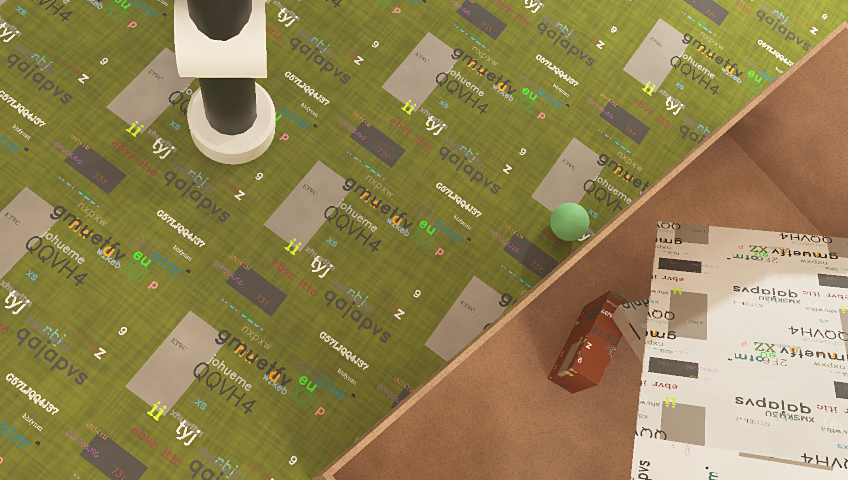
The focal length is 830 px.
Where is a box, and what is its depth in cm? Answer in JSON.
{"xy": [589, 345], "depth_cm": 76.5}
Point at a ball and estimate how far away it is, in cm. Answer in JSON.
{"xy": [569, 221], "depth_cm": 83.9}
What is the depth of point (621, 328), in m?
0.765
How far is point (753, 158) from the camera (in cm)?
93.5
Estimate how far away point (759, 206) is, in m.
0.922
